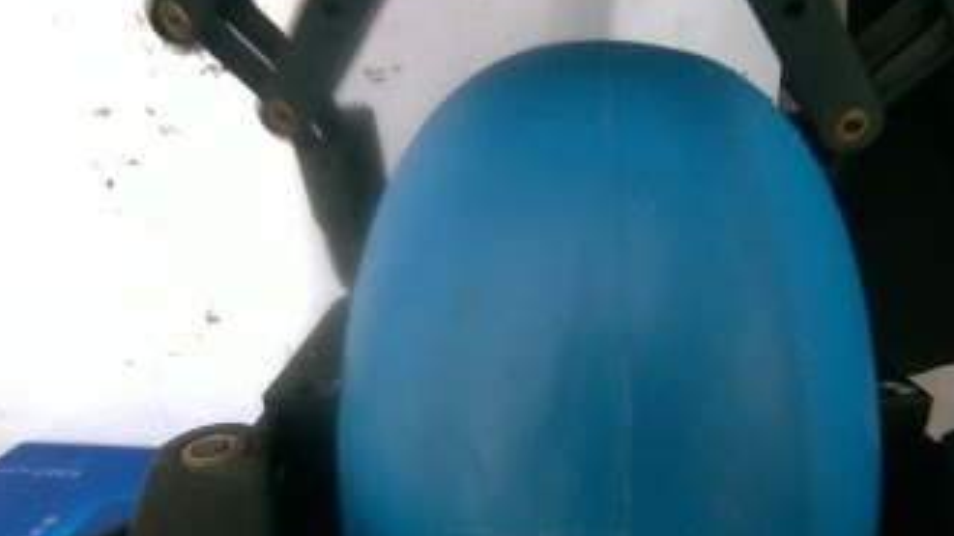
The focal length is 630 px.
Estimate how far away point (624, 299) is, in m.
0.07
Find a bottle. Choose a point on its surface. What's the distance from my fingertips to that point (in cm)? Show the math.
Where the fingertips would meet: pixel (558, 352), depth: about 11.4 cm
Bottle: pixel (607, 354), depth: about 6.6 cm
Ahead = object depth - fingertip depth = 6.6 - 11.4 = -4.8 cm
Right of the fingertips: about 0.1 cm
Down from the fingertips: about -0.3 cm
Straight-line distance = sqrt(ahead^2 + right^2 + down^2) = sqrt((-4.8)^2 + 0.1^2 + (-0.3)^2) = 4.8 cm
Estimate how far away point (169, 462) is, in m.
0.07
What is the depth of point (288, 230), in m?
0.29
